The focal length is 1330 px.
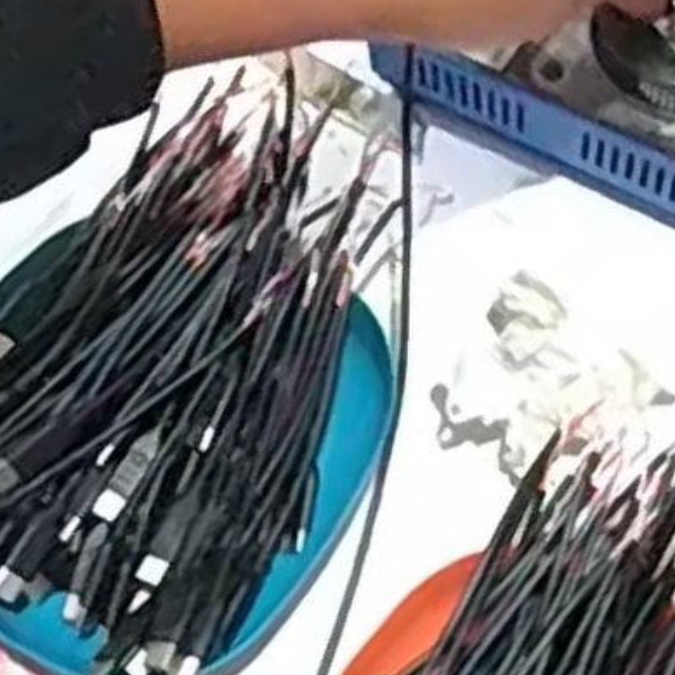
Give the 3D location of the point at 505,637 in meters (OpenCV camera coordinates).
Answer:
(0.046, 0.081, 0.362)

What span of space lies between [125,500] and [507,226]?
0.161 metres

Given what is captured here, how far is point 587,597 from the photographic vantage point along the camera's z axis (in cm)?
36.0

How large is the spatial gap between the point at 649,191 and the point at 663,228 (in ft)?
0.069

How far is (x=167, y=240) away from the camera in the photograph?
1.394ft

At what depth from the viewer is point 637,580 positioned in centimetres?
36.2

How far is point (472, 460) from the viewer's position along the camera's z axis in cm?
42.6

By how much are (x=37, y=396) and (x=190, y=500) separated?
55mm

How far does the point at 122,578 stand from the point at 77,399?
0.055 metres

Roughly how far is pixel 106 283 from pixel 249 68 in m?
0.097

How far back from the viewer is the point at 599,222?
46.1 cm

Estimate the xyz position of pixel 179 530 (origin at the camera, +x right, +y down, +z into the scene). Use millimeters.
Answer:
(-45, 56, 399)

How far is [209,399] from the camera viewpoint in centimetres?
41.2

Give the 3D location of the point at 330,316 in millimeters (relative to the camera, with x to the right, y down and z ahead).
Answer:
(-2, -7, 419)

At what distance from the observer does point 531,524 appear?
0.374 meters

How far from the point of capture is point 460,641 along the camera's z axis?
36.4cm

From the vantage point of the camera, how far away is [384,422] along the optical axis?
41.4cm

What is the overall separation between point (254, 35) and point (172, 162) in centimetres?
10.6
